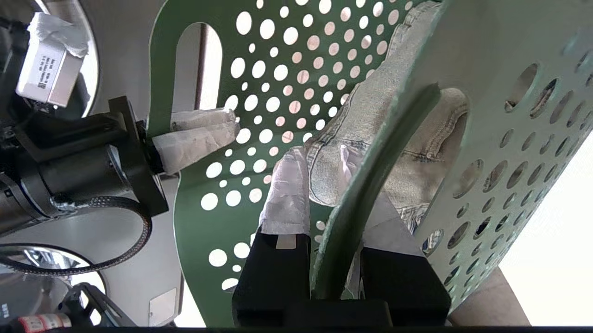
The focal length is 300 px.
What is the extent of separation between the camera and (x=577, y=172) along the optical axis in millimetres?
436

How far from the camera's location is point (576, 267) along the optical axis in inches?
17.48

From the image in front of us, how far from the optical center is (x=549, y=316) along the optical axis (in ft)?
1.519

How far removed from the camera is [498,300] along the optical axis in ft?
1.706

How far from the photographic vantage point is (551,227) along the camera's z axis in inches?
18.21

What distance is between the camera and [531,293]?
19.07 inches

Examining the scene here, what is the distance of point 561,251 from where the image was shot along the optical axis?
0.456 meters

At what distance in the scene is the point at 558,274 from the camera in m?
0.460

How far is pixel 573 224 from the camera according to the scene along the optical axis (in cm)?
44.4
